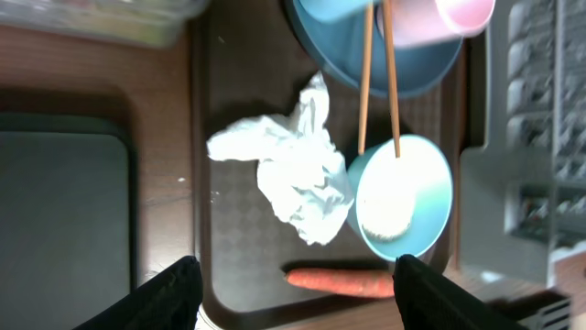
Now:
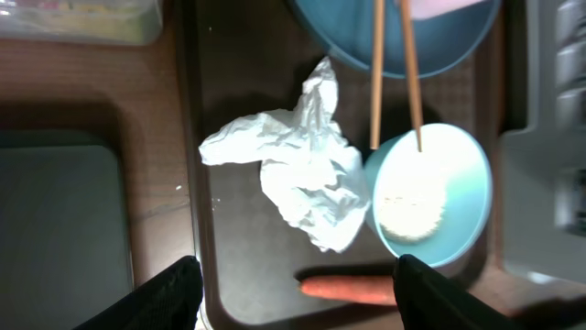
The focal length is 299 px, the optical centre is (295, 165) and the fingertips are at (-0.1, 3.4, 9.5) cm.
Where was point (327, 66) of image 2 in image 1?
[320, 80]
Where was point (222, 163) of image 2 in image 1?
[225, 159]
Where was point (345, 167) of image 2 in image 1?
[331, 170]
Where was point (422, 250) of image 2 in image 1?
[394, 248]
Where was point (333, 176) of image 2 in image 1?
[322, 177]
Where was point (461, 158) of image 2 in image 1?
[429, 168]
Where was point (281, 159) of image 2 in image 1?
[278, 159]
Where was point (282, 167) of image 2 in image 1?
[278, 165]
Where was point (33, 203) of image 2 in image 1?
[44, 185]
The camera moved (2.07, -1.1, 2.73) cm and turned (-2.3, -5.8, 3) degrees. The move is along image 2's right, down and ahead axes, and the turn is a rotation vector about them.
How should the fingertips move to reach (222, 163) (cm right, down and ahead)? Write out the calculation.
Match in image 1: (225, 159)
Lens distortion: small
Without the rotation = (225, 159) rotated by (2.3, 5.8, -3) degrees = (256, 150)
Parallax in x = 256 - 222 = 34 px
Pixels from centre = 256 - 295 = -39 px
Depth = (focal length * move right - pixels from centre * move ahead) / parallax = (299 * 2.07 - (-39) * 2.73) / 34 = (618.93 - (-106.47)) / 34 = 725.4 / 34 = 21.3 cm
Right of the camera = (x - centre x) * depth / focal length = (222 - 295) * 21.3 / 299 = -5.2 cm
Down from the camera = (y - centre y) * depth / focal length = (163 - 165) * 21.3 / 299 = -0.1 cm
From the fingertips = (right, down, depth) - fingertips = (-5.2, -0.1, 21.3) - (-0.1, 3.4, 9.5) = (-5.1, -3.5, 11.8) cm
If I closed now, would that point be between the fingertips? no
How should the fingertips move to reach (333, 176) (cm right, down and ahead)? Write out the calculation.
Match in image 1: (322, 177)
Lens distortion: small
Without the rotation = (322, 177) rotated by (2.3, 5.8, -3) degrees = (353, 163)
Parallax in x = 353 - 333 = 20 px
Pixels from centre = 353 - 295 = 58 px
Depth = (focal length * move right - pixels from centre * move ahead) / parallax = (299 * 2.07 - 58 * 2.73) / 20 = (618.93 - 158.34) / 20 = 460.59 / 20 = 23.0 cm
Right of the camera = (x - centre x) * depth / focal length = (333 - 295) * 23.0 / 299 = 2.9 cm
Down from the camera = (y - centre y) * depth / focal length = (176 - 165) * 23.0 / 299 = 0.8 cm
From the fingertips = (right, down, depth) - fingertips = (2.9, 0.8, 23.0) - (-0.1, 3.4, 9.5) = (3.0, -2.6, 13.5) cm
If I closed now, would that point be between the fingertips? no
